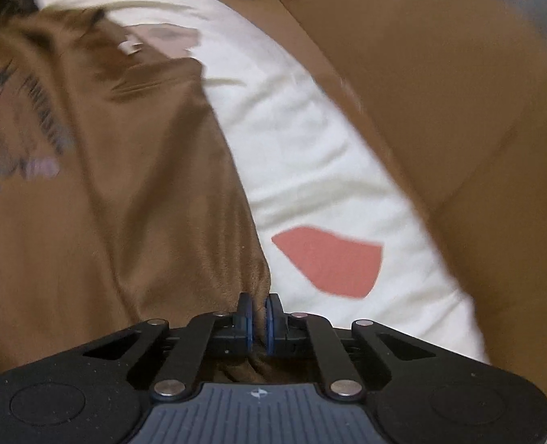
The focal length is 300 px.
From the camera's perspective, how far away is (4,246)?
12.8 centimetres

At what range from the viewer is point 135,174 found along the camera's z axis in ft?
0.595

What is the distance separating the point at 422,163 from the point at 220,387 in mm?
297

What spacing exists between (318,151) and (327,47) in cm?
25.6

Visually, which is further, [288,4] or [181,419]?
[288,4]

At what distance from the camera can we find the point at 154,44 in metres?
0.256

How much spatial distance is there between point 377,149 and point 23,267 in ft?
1.085

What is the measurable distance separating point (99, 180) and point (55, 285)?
0.240 feet

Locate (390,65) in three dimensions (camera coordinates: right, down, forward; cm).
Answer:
(13.7, -18.4, 30.2)

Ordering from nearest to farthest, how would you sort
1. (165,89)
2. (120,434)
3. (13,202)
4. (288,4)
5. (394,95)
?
1. (120,434)
2. (13,202)
3. (165,89)
4. (394,95)
5. (288,4)

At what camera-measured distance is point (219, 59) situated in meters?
0.271

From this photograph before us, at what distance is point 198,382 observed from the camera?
61 mm

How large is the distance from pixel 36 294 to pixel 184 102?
0.561 ft

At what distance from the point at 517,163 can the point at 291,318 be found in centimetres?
21.9

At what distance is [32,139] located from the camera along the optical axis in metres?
0.170

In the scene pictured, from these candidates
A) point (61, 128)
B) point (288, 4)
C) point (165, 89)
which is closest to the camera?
point (61, 128)

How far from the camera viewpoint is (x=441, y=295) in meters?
0.207

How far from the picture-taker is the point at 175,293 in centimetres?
15.4

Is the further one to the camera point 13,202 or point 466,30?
point 466,30

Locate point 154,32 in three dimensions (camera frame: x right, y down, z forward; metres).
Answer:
(-0.129, -0.210, 0.268)

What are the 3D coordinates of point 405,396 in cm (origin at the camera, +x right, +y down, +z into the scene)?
(2.8, 3.7, 5.2)

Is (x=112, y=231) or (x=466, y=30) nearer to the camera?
(x=112, y=231)

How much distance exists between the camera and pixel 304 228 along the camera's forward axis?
0.672ft
